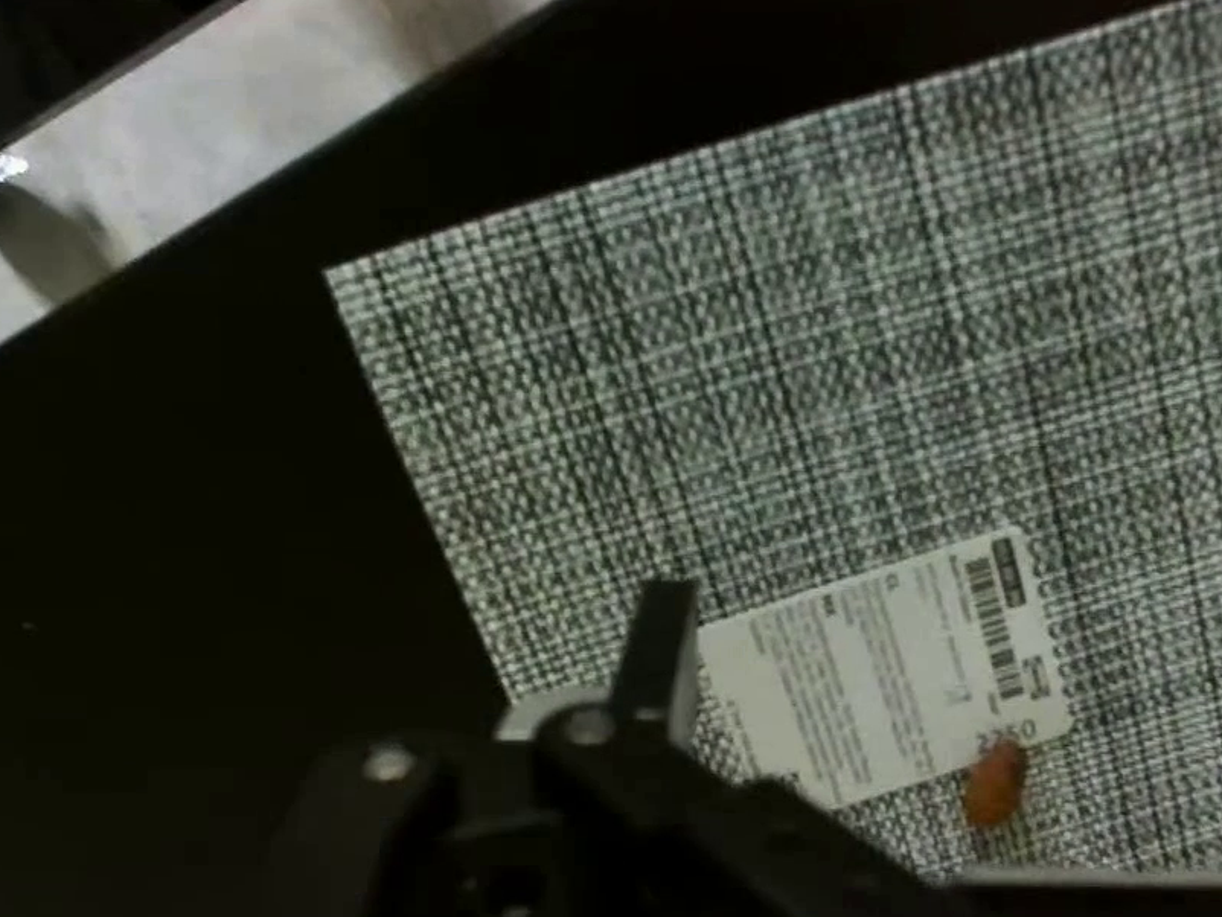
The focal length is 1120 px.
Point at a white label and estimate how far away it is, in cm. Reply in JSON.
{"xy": [881, 674], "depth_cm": 20.6}
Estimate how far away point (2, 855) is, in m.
0.199
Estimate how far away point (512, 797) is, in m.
0.113
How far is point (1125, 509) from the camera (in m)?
0.200
